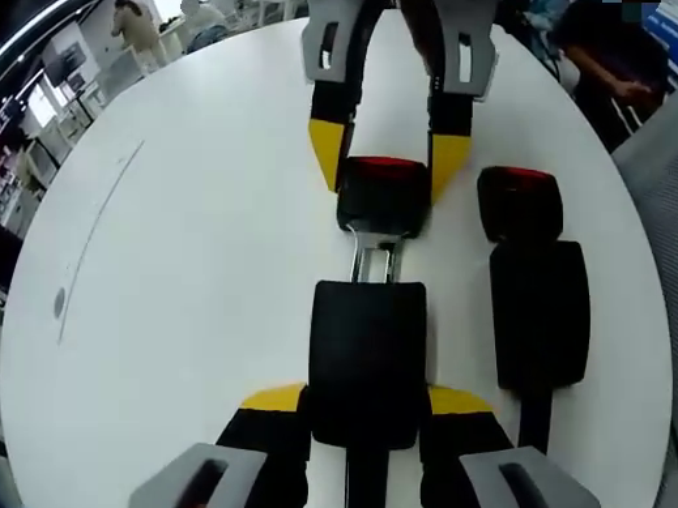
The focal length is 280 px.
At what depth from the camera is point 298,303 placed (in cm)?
15.6

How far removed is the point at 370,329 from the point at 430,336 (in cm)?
4.4

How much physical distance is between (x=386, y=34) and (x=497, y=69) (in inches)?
7.27

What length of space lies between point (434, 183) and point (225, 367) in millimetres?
166

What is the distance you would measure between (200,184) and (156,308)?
4.45 inches

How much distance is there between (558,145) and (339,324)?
24.5 cm

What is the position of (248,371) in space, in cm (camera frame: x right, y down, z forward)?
(-5.2, 6.7, 14.3)

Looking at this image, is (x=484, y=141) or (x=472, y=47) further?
(x=484, y=141)

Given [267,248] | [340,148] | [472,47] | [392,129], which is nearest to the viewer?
[472,47]

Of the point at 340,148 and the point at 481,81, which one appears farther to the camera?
the point at 340,148

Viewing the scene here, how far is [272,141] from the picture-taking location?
0.227m

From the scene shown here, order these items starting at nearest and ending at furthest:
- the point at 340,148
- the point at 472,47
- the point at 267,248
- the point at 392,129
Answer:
the point at 472,47 → the point at 340,148 → the point at 267,248 → the point at 392,129

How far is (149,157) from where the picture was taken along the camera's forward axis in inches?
10.69

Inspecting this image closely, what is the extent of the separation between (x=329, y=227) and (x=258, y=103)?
197 mm

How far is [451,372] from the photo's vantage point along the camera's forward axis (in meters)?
0.125

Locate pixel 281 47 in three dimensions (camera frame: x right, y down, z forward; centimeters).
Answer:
(-10.2, -33.9, 35.8)

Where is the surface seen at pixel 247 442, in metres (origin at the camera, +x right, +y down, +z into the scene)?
(-0.027, 0.053, 0.063)

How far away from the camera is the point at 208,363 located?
148 millimetres

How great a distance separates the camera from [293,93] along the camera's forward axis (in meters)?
0.265

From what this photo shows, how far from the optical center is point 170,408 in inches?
5.41

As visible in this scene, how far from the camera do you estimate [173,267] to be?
0.609ft

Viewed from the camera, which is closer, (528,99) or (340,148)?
(340,148)

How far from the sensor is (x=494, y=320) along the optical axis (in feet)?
0.391
